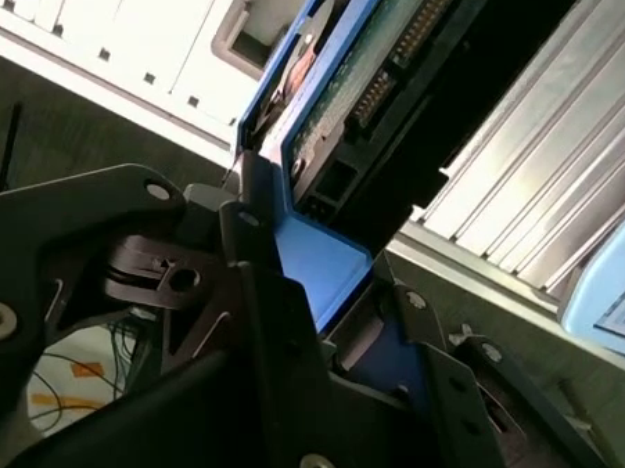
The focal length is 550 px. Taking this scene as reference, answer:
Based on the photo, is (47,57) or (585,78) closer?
(47,57)

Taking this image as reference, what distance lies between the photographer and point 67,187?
0.094m

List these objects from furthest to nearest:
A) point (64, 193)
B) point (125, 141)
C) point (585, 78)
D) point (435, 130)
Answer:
point (125, 141)
point (585, 78)
point (435, 130)
point (64, 193)

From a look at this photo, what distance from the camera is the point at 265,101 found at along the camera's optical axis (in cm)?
23.1

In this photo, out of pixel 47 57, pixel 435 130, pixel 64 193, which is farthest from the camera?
pixel 47 57

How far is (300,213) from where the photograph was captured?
13.3cm

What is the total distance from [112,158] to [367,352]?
1.322 meters

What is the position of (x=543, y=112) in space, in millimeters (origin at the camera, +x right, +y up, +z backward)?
(196, 103, -491)

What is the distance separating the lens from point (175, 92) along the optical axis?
0.455m

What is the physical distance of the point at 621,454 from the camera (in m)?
2.010

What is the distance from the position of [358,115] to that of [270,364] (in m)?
0.068

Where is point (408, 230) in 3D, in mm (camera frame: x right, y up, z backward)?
(90, 3, -537)

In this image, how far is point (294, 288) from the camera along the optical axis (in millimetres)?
98

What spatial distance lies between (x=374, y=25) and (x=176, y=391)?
105 mm

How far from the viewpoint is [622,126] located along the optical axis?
50.3 centimetres

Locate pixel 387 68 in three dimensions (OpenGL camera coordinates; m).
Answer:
(0.016, 0.036, -0.122)

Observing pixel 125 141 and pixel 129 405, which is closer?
pixel 129 405

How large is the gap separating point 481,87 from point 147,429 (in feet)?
0.312

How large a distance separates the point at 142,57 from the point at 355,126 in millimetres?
367

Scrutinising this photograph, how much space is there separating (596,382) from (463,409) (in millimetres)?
1985

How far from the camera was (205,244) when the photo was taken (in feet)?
0.364

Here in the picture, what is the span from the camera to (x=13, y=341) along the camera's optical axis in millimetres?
63

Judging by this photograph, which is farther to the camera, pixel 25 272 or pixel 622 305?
pixel 622 305
